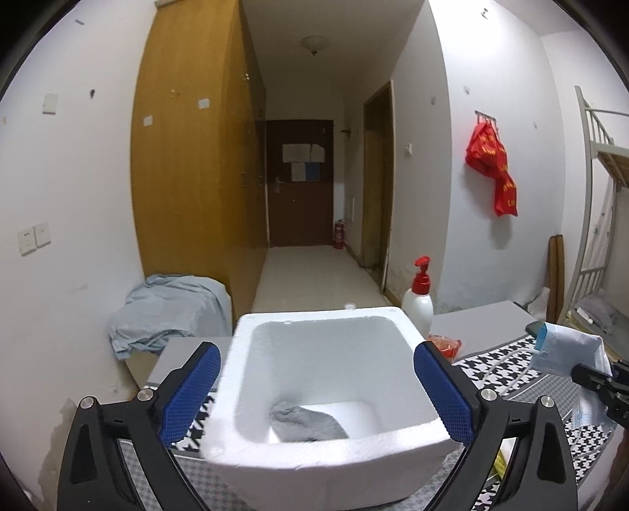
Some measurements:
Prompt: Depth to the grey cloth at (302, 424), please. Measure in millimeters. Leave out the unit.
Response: 259

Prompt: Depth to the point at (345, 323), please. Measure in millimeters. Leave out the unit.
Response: 255

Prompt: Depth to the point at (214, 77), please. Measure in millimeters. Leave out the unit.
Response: 905

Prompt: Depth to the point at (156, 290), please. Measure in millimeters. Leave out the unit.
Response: 1157

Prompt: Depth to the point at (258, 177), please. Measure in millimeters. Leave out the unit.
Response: 2739

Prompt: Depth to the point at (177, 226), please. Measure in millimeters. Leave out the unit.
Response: 1193

